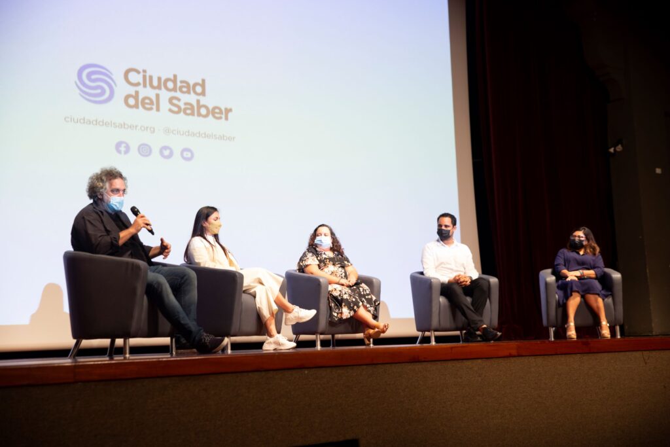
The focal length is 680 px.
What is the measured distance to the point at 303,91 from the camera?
5.09m

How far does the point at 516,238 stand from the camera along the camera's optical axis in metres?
6.28

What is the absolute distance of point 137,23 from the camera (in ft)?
14.4

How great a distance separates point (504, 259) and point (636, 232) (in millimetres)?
1642

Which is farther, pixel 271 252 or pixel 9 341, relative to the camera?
pixel 271 252

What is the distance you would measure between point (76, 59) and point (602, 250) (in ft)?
17.4

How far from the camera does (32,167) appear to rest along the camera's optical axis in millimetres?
3924

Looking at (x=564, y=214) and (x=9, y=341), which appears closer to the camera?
(x=9, y=341)

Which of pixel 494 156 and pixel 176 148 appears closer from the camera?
pixel 176 148

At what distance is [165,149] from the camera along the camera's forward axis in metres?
4.40

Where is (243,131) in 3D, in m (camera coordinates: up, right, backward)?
(0.65, -0.65, -4.75)

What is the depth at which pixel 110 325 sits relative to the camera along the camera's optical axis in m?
3.15

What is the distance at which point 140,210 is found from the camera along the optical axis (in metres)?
4.27

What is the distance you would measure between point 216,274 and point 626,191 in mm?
4775

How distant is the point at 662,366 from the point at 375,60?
3110mm

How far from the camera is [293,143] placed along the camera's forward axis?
196 inches

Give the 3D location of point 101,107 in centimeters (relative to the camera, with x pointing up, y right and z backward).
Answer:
(72, -145, -419)

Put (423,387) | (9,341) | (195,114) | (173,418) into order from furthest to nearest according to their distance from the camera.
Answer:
(195,114) → (9,341) → (423,387) → (173,418)

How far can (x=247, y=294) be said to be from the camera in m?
4.05

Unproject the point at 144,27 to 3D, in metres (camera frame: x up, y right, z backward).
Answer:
(1.28, -1.24, -4.41)

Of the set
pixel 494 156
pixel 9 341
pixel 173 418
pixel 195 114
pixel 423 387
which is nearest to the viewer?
pixel 173 418

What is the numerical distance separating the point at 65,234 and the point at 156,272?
849 millimetres

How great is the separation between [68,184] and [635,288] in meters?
5.40
